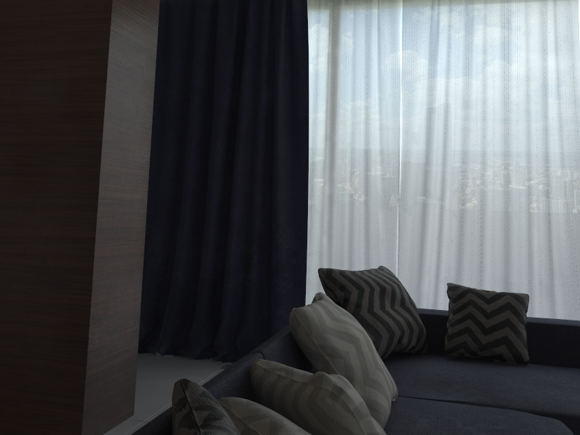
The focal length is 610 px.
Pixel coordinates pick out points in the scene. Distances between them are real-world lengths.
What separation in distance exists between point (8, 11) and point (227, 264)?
210cm

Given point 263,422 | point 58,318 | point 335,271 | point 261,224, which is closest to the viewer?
point 263,422

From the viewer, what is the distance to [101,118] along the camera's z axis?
264 centimetres

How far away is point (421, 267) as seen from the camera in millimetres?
3936

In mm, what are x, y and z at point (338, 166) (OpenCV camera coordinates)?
(328, -347, 4105)

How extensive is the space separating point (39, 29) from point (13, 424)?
175cm

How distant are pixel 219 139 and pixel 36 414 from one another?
2113 millimetres

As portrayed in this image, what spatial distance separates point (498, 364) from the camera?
3032mm

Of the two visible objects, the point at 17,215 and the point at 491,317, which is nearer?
the point at 17,215

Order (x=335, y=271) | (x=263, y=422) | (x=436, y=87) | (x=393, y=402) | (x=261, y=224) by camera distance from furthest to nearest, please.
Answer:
(x=261, y=224) > (x=436, y=87) > (x=335, y=271) > (x=393, y=402) > (x=263, y=422)

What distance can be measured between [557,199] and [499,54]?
99cm

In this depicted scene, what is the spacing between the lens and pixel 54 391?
2.69 m

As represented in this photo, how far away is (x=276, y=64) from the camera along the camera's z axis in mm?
4113

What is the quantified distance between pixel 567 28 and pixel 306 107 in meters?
1.73

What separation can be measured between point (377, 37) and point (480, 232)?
1445mm

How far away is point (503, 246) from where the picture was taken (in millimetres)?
3838

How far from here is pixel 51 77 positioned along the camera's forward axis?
8.88ft

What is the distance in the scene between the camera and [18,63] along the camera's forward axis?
9.02 ft

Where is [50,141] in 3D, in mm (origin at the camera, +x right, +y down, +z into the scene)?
(-1073, -341, 2703)

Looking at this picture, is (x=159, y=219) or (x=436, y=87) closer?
(x=436, y=87)

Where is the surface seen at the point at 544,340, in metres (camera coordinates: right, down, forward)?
(1.29, 0.61, 3.20)

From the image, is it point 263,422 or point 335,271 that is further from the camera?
point 335,271

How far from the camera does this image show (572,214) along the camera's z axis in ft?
12.3
